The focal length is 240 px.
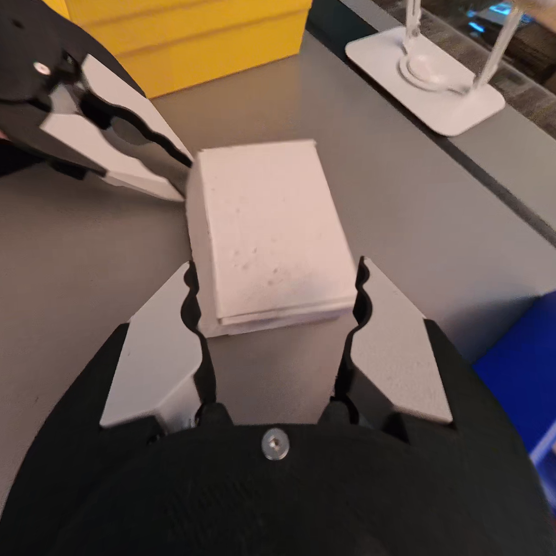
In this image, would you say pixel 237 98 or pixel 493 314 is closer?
pixel 493 314

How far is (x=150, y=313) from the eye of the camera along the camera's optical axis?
91 millimetres

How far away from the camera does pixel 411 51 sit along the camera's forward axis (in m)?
0.383

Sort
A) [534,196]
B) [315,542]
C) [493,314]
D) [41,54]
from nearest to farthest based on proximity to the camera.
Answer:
[315,542], [41,54], [493,314], [534,196]

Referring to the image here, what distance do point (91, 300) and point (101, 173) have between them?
0.105 meters

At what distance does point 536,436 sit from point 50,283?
0.337 m

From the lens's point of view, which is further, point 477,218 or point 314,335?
point 477,218

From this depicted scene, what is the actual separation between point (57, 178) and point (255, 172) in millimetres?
211

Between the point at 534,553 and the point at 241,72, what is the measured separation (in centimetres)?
45.4

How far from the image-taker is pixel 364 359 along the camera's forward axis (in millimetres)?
73

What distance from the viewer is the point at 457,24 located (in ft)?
6.571

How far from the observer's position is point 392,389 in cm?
6.4

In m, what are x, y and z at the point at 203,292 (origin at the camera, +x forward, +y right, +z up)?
(0.187, -0.058, -0.012)

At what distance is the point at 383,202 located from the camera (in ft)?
0.901

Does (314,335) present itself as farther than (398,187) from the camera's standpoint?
No

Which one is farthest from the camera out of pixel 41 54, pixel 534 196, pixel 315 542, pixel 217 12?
pixel 534 196

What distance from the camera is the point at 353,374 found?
6.9cm

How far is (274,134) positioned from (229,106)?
7.2cm

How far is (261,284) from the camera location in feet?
0.548

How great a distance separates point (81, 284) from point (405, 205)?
0.338m

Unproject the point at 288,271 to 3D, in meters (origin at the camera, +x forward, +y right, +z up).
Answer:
(0.173, 0.008, 0.005)

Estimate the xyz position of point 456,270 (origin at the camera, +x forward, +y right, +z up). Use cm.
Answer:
(25.1, 19.0, 0.7)

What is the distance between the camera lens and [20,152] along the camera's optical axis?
0.778 feet
